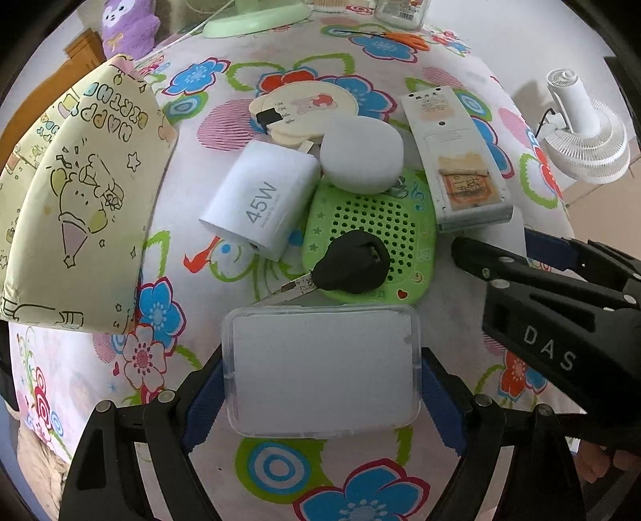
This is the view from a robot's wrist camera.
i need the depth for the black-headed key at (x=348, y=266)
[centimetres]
11.8 cm.

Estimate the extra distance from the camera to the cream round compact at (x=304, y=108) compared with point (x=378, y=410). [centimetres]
The cream round compact at (x=304, y=108) sits 5.7 cm further back.

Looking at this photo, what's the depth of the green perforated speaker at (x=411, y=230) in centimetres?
Roughly 13.0 cm.

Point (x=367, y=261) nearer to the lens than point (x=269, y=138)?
yes

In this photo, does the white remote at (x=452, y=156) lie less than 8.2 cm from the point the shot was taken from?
no

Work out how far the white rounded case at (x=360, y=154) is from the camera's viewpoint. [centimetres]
The camera is 11.9 cm from the white rounded case at (x=360, y=154).

